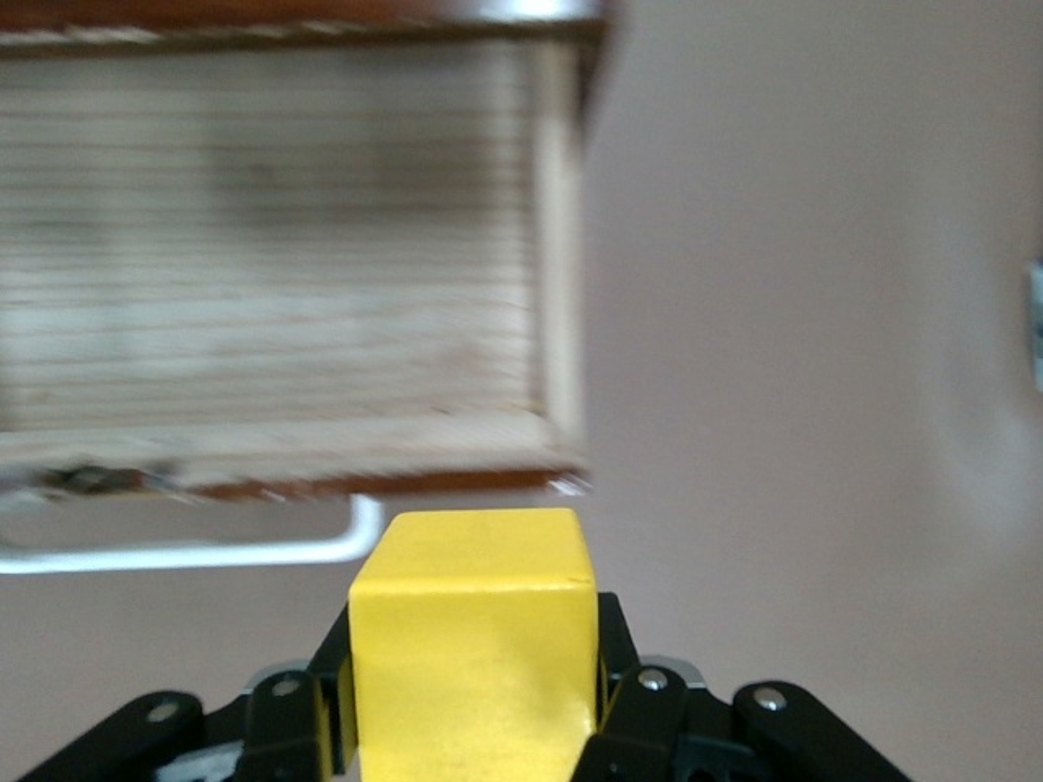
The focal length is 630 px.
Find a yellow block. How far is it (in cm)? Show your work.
Position in the image: (473, 603)
Edges: (352, 645), (595, 645)
Span in pixels = 595 − 352 = 243 px
Actual span ≈ 4.9 cm
Distance from the camera = focal length × actual span / span in pixels = 630 × 4.9 / 243 = 12.7 cm
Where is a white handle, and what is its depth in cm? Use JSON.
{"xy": [20, 561], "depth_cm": 24.9}
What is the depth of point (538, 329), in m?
0.27
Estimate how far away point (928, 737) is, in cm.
40.7
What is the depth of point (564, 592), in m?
0.13
